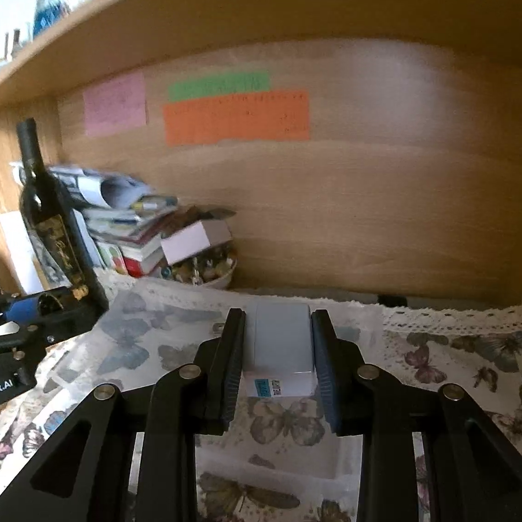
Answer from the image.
Tell me how wide the small white box at column 200, row 236 is. -> 3.5 cm
The length of the small white box at column 200, row 236 is what? -> 9.2 cm
distance from the small white box at column 200, row 236 to the wine bottle at column 47, row 211? -> 19.9 cm
